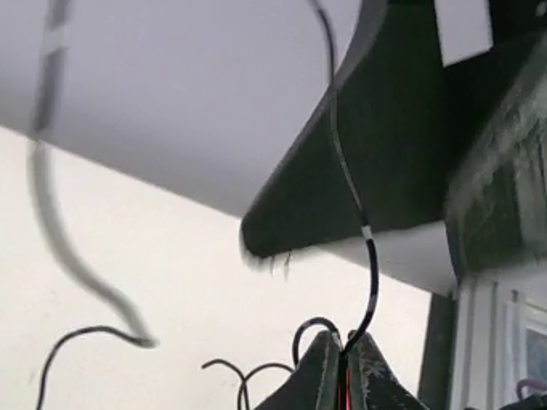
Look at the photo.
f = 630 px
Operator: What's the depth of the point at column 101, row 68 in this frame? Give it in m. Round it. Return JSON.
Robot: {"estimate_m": 0.76}
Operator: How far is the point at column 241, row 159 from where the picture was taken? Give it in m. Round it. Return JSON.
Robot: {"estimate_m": 0.78}
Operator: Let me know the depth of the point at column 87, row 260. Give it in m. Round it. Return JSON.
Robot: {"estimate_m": 0.66}
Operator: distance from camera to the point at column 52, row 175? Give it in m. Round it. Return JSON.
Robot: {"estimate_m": 0.74}
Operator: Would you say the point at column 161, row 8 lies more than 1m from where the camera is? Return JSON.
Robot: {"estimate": false}
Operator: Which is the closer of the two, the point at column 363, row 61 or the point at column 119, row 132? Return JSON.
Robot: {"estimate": "point at column 363, row 61"}
